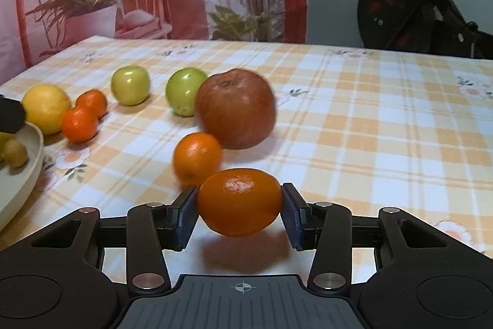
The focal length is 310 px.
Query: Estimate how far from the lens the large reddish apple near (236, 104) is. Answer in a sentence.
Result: From where the picture was taken, the large reddish apple near (236, 104) is about 8.8in away.
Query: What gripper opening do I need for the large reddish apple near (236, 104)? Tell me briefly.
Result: The large reddish apple near (236, 104) is roughly 2.4in across.
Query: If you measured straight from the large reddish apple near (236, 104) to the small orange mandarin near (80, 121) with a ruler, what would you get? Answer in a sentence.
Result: The direct distance between the large reddish apple near (236, 104) and the small orange mandarin near (80, 121) works out to 6.3in.
